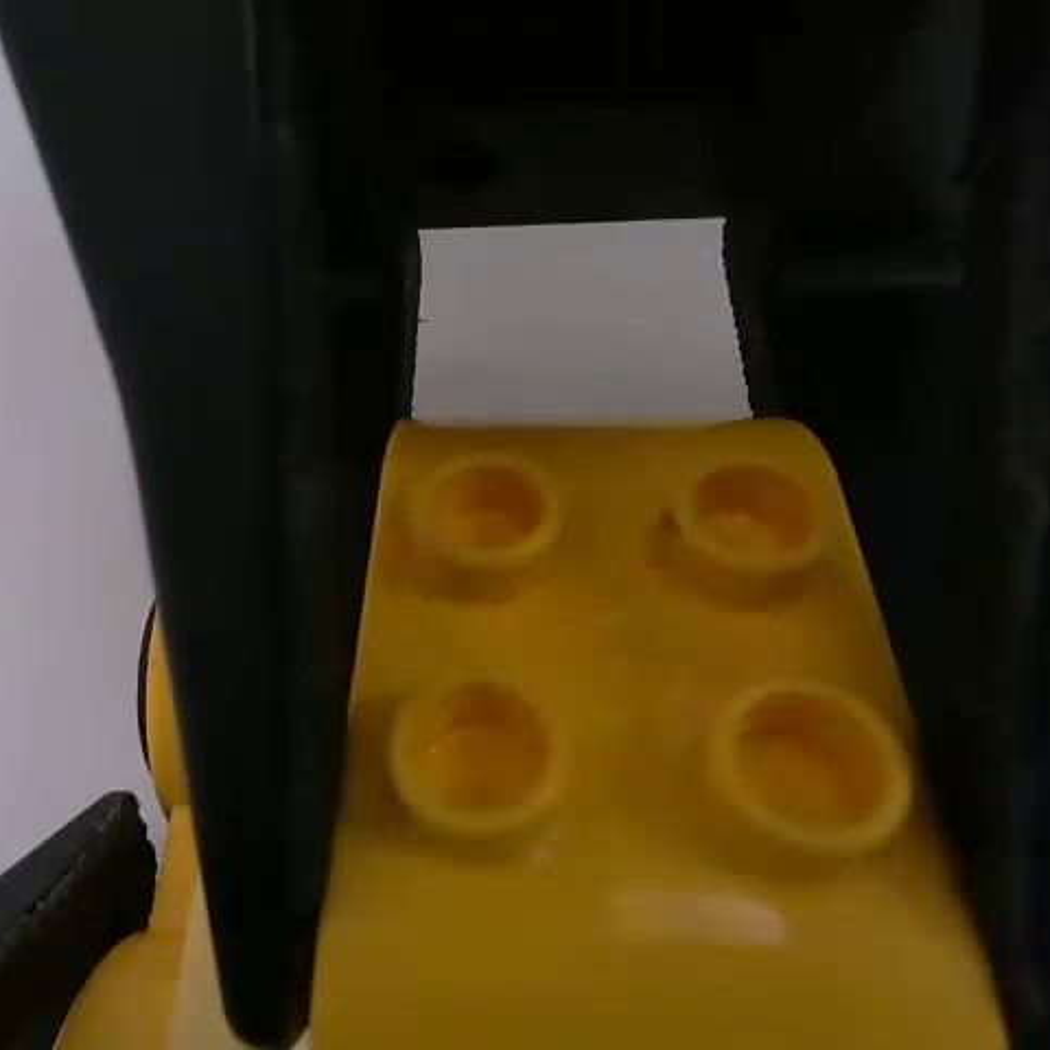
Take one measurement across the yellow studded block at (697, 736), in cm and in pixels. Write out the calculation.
Real size ~ 3.2 cm
Edge pixels: (351, 736), (913, 736)
Size in the image = 913 - 351 = 562 px
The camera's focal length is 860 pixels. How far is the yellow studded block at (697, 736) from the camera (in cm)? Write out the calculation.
Distance = focal length * real size / size in the image = 860 * 3.2 / 562 = 4.9 cm
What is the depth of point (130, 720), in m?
0.121
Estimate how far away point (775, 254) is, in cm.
8.3
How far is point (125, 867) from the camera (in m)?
0.079
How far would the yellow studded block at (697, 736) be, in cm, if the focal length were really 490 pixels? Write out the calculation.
Distance = focal length * real size / size in the image = 490 * 3.2 / 562 = 2.8 cm
